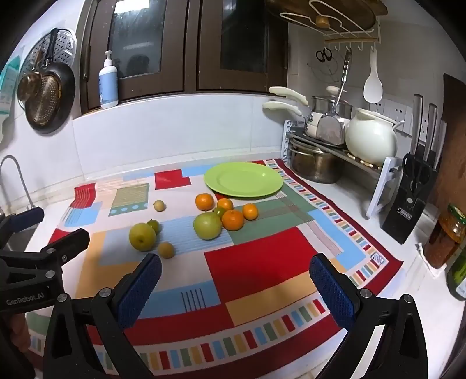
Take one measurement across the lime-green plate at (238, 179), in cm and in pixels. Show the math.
Actual size: about 21.8 cm
Opposite edges: (204, 179), (282, 179)
Apparent size = 282 - 204 = 78 px
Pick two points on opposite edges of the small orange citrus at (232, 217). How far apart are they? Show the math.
Actual size: about 3.9 cm
Opposite edges: (232, 210), (232, 230)
Apparent size = 230 - 210 = 20 px
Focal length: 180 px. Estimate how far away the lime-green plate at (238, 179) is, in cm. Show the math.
Distance from the camera = focal length * actual size / apparent size = 180 * 21.8 / 78 = 50.3 cm
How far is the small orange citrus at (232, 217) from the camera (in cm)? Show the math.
Distance from the camera = focal length * actual size / apparent size = 180 * 3.9 / 20 = 35.1 cm
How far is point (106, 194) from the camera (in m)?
0.440
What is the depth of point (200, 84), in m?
0.497
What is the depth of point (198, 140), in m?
0.540
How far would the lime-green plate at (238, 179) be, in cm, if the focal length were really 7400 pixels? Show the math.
Distance from the camera = focal length * actual size / apparent size = 7400 * 21.8 / 78 = 2068.2 cm
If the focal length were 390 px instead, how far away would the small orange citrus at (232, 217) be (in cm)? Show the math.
Distance from the camera = focal length * actual size / apparent size = 390 * 3.9 / 20 = 76.0 cm
